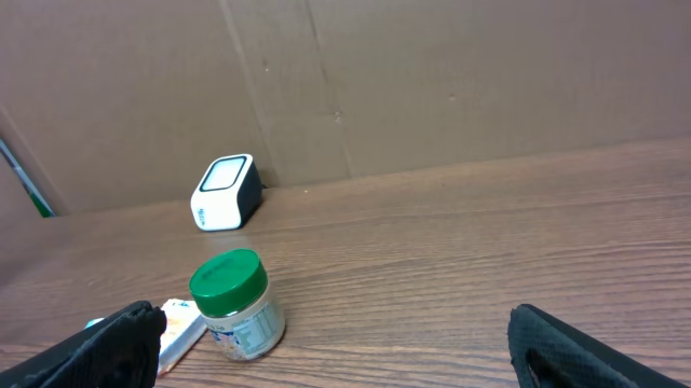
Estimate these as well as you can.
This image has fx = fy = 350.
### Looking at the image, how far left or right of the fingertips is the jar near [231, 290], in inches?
left: 4

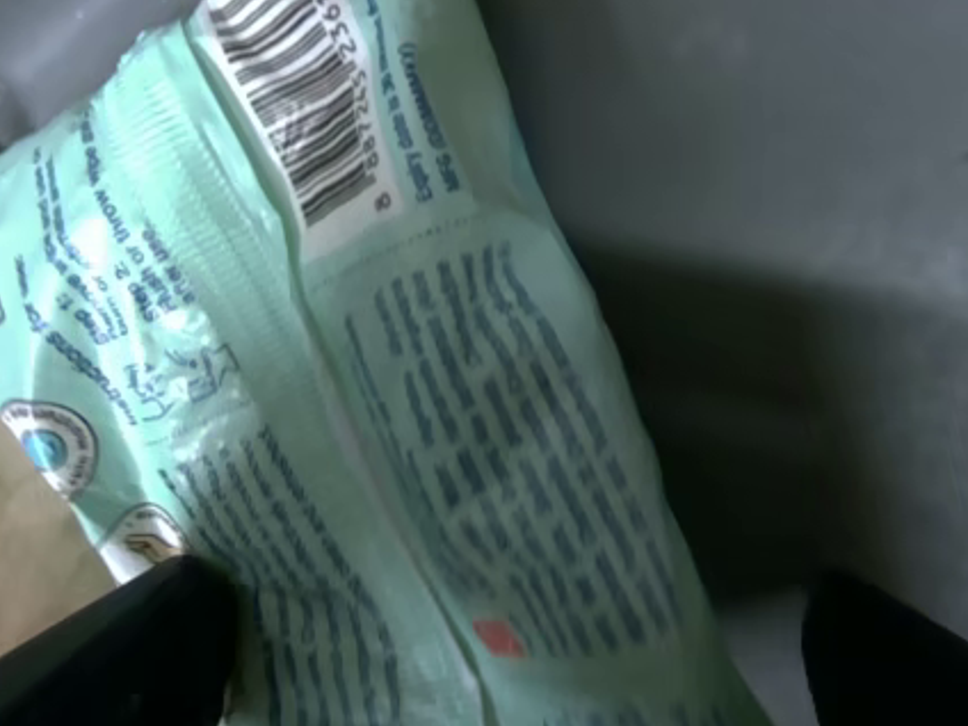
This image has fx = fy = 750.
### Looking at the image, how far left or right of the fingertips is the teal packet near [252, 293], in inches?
left: 1

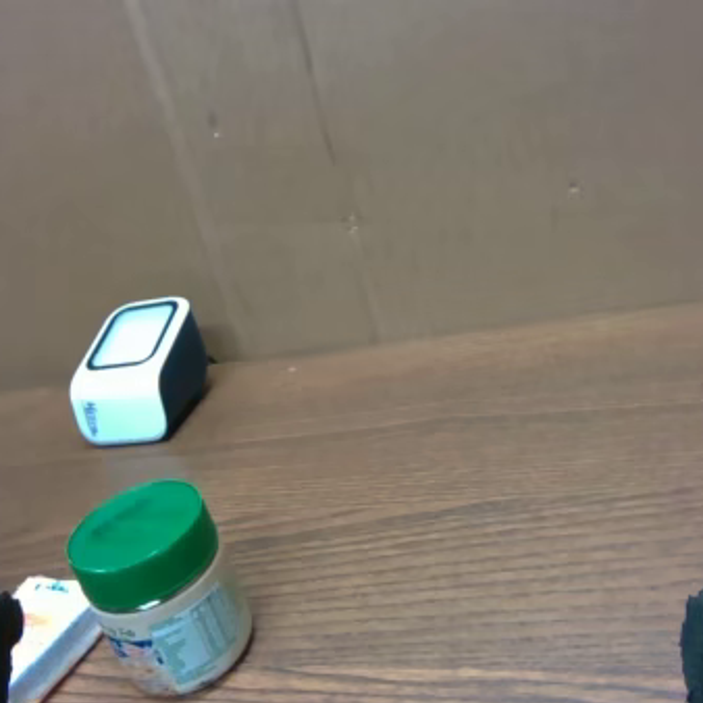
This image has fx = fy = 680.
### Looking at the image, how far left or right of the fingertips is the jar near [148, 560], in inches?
left: 4

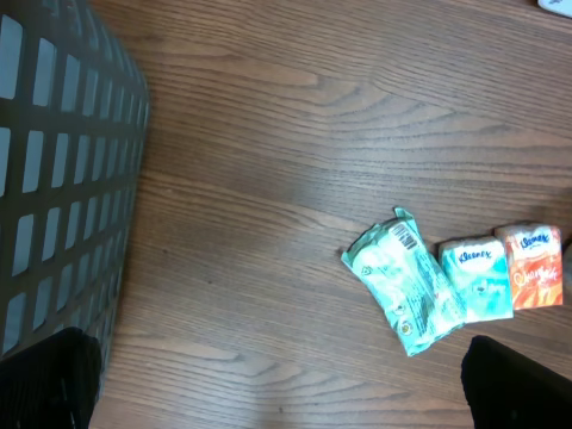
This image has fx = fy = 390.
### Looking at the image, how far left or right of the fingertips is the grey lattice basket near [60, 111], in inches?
left: 4

